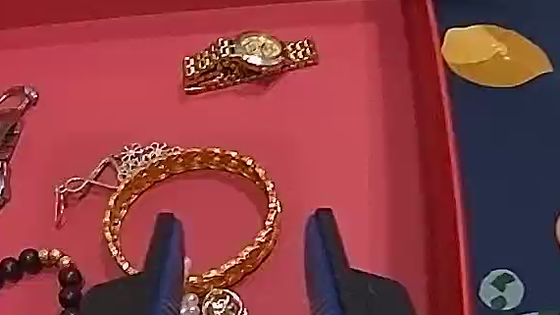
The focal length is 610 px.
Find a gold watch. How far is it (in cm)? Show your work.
Pixel: (253, 55)
Edges: (184, 69), (315, 45)
Apparent span = sqrt((315 - 184)**2 + (69 - 45)**2) = 133 px
Real span ~ 5.4 cm
Distance from the camera = focal length * real span / apparent span = 610 * 5.4 / 133 = 24.8 cm
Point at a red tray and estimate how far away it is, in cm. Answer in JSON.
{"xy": [95, 20], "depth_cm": 29.2}
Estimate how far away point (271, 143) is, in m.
0.220
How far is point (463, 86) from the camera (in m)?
0.219
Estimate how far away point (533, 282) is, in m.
0.159
